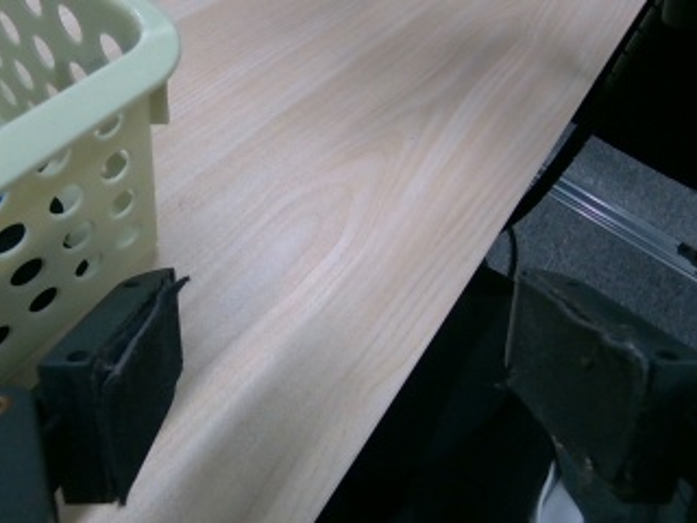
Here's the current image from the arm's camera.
Say which is nearer to the lens: the point at column 168, row 59 or the point at column 227, row 382.
=> the point at column 168, row 59
depth from camera for the point at column 133, row 341
Round it. Spell it out.
=> seven centimetres
the depth at the point at column 140, row 325? Round it. Spell it out.
=> seven centimetres
how about the point at column 364, row 27, is it farther than 35 centimetres from the camera
(Y/N)
=> N
depth of the point at column 123, row 384
Round it. Spell it out.
=> six centimetres
Work out how far the point at column 626, row 327 is from the camera's viewpoint. Round it. Spell it out.
=> seven centimetres
